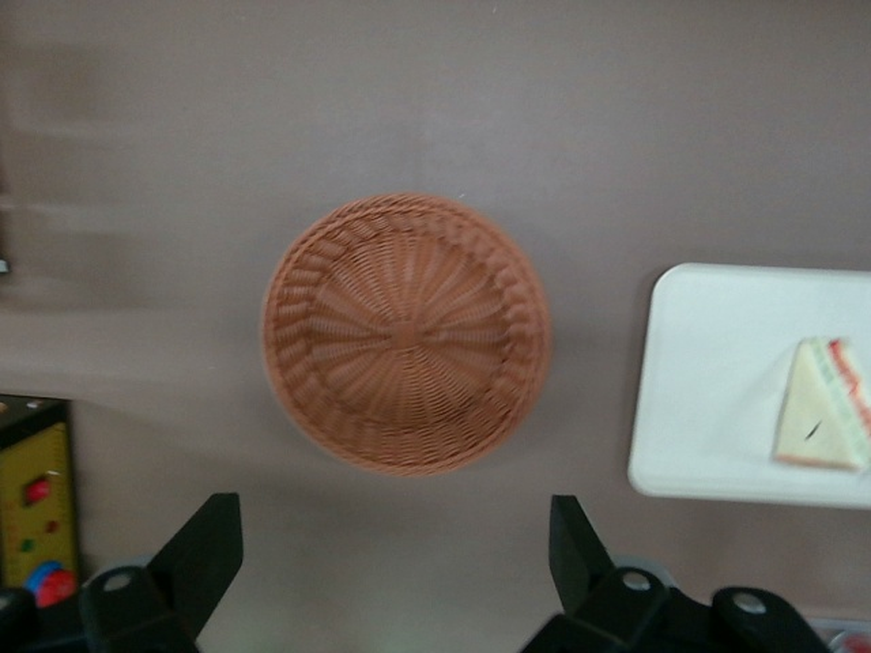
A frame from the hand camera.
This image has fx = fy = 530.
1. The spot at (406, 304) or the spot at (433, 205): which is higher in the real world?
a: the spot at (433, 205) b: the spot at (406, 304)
a
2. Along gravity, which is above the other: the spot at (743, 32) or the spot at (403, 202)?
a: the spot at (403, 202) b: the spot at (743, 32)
a
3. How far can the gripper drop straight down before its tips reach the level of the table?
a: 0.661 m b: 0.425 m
b
